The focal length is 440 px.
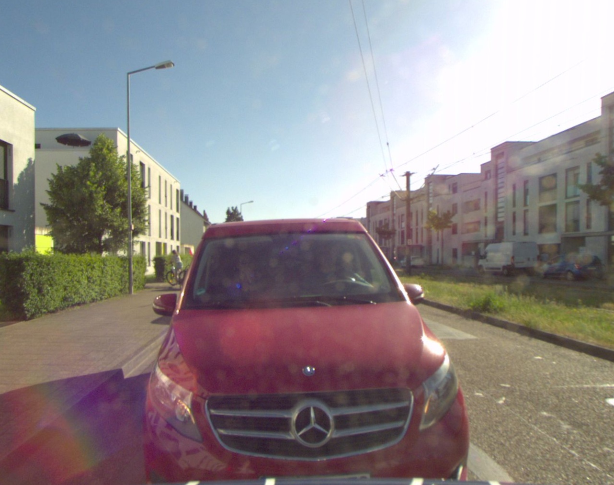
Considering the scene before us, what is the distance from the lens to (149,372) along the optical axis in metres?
2.54

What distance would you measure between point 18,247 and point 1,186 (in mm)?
2171

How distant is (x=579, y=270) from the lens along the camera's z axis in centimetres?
2610

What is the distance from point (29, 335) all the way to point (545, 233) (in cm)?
4274

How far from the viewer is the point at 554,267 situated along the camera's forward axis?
28.3m

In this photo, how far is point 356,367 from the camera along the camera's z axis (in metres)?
2.40

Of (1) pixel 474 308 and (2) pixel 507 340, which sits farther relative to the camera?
(1) pixel 474 308

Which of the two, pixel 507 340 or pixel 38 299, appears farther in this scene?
pixel 38 299

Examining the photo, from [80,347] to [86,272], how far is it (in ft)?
18.5

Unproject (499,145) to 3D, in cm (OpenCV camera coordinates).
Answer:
(2012, -1022, 4900)

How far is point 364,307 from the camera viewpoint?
3918 mm

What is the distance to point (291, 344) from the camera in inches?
101

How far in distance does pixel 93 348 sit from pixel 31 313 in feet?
10.4

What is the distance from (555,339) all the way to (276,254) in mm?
6043

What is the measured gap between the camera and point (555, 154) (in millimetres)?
44203

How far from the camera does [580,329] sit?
26.0 ft

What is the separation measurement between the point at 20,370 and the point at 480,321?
8.67 meters

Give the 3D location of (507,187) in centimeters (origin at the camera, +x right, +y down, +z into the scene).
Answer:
(2040, -556, 4748)

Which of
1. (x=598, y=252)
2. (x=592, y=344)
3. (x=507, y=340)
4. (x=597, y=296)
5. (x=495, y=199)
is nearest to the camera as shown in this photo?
(x=592, y=344)

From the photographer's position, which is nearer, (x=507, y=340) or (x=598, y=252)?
(x=507, y=340)

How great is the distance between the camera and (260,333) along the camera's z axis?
2654 mm

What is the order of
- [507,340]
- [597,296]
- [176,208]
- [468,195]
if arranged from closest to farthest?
1. [507,340]
2. [597,296]
3. [176,208]
4. [468,195]

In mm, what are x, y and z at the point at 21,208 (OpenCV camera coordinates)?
(-10361, -1231, 14946)
